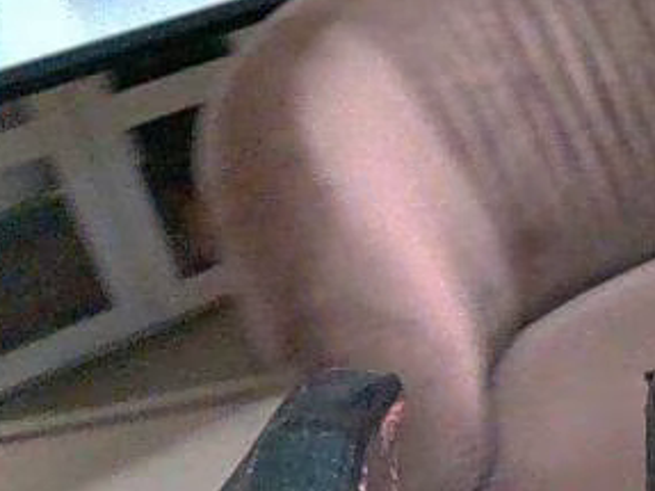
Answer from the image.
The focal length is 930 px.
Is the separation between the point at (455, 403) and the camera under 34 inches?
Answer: yes
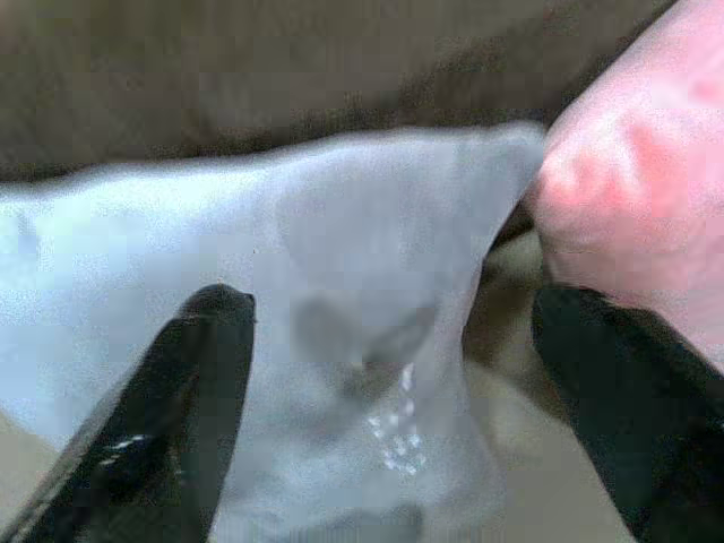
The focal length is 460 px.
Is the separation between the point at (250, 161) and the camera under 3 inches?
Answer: no
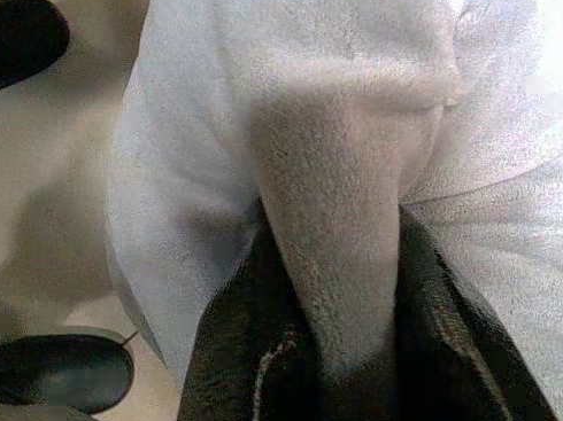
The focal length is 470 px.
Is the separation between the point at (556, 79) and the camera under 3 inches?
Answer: no
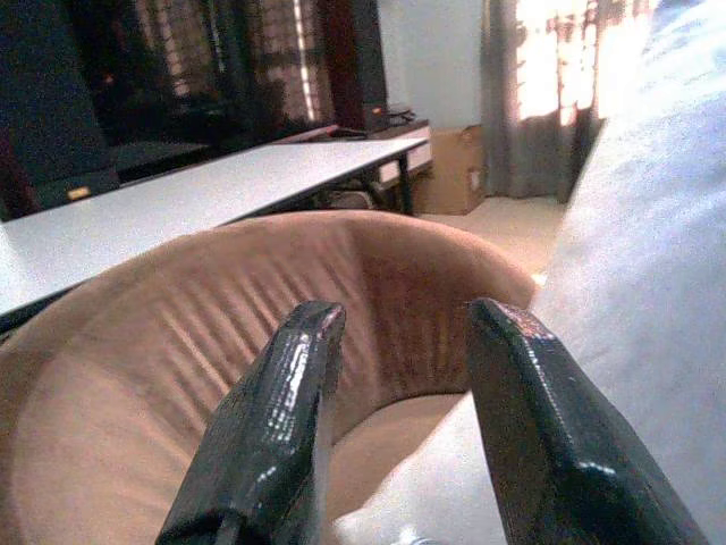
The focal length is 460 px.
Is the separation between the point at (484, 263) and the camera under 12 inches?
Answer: no
